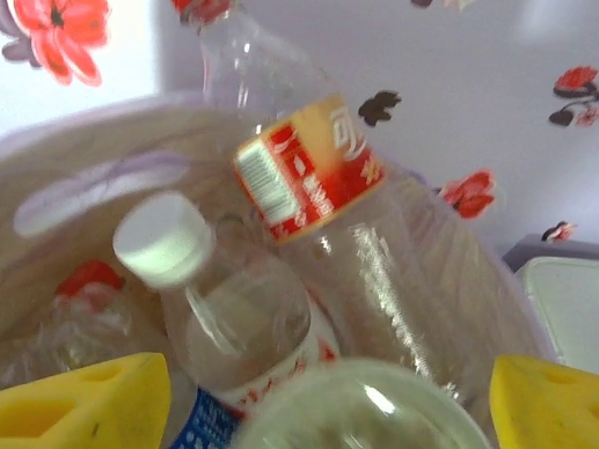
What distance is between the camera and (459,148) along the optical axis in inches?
17.45

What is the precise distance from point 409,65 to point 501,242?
30.6cm

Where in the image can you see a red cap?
(86,281)

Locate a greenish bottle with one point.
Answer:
[358, 427]

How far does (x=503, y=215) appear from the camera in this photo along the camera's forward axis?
20.80 inches

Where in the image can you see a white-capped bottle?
[213,299]

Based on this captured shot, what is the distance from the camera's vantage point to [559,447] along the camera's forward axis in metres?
0.067

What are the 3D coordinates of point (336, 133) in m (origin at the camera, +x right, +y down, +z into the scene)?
(0.015, -0.037, 0.183)

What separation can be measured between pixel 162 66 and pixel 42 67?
9.7 cm

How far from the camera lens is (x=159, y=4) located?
32.7 centimetres

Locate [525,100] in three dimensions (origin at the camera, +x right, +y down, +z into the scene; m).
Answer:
(0.204, -0.112, 0.394)

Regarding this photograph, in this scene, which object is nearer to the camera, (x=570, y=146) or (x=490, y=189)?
(x=570, y=146)

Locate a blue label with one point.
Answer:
(194,442)

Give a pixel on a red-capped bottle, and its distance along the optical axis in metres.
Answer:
(301,160), 0.182 metres

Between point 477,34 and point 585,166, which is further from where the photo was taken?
point 585,166

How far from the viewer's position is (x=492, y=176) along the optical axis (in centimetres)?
47.5

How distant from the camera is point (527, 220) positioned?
1.759 feet

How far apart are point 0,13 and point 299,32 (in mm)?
219

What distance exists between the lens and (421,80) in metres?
0.380

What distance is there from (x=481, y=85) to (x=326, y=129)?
0.263 m

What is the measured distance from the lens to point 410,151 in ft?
1.465
